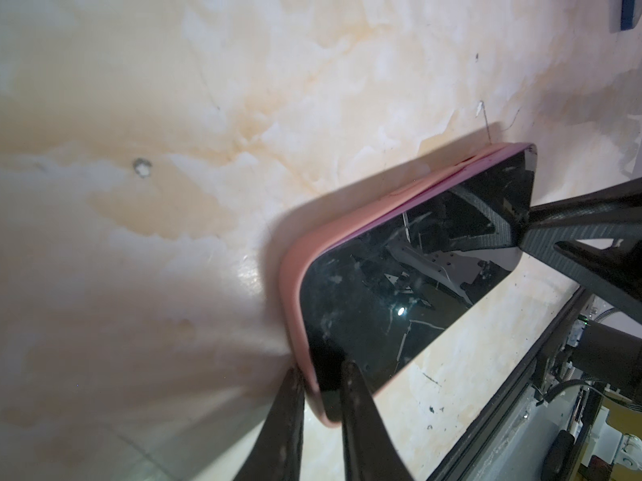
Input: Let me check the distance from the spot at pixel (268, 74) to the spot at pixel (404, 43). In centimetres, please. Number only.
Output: 5
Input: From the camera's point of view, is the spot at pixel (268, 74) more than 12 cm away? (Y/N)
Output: N
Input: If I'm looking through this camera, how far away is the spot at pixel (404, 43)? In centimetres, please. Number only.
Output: 9
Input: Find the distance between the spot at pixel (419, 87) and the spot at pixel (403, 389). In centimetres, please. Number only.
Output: 14
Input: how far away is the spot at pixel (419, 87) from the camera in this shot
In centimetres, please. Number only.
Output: 10
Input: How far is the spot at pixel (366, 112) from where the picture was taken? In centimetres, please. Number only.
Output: 9
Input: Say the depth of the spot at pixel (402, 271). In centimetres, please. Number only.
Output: 10
